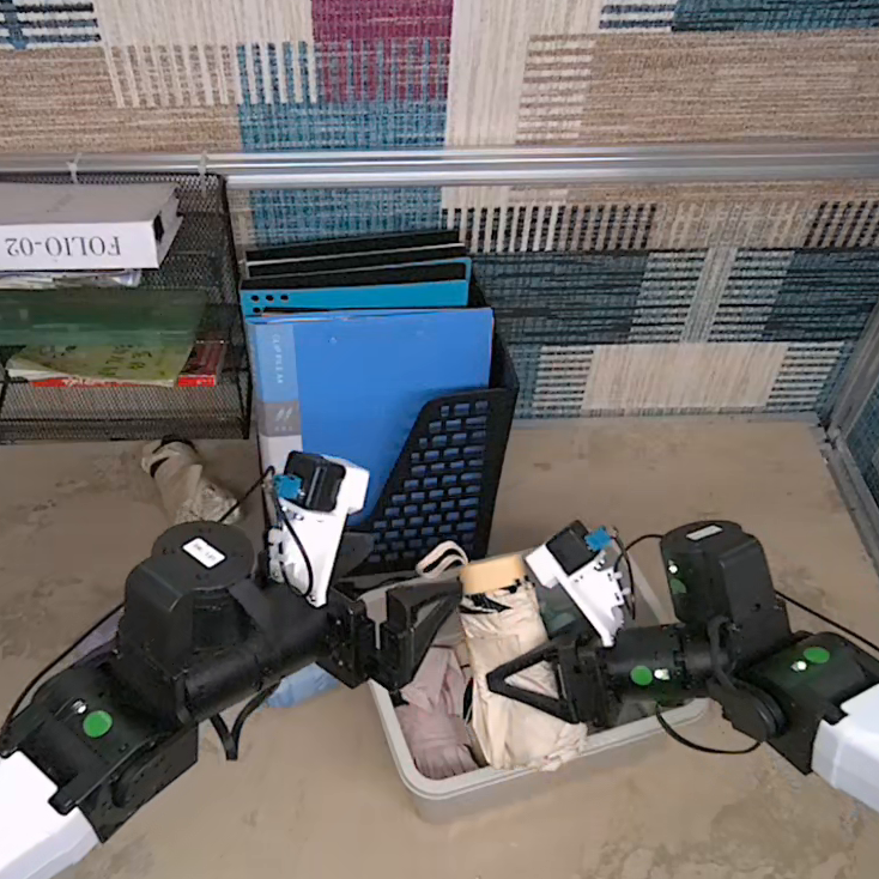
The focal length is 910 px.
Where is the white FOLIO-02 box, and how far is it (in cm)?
(109, 228), 80.5 cm
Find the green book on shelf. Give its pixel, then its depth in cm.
(12, 319), 99.4 cm
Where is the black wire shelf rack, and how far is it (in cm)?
(161, 352), 104.0 cm
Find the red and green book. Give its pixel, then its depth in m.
(199, 365), 1.039 m
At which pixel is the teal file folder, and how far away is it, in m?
(443, 283), 0.963 m
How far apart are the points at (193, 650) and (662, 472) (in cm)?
86.3
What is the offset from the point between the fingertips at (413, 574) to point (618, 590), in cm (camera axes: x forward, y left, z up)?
3.0, -15.8, -1.5
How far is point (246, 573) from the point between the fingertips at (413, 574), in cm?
19.8
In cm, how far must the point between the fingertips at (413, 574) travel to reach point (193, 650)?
20.6
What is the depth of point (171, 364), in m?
1.020
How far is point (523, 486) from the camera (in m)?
1.191
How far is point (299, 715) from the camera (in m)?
0.961
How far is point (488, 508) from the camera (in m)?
1.019
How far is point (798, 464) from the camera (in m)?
1.217
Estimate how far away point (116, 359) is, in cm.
102.7
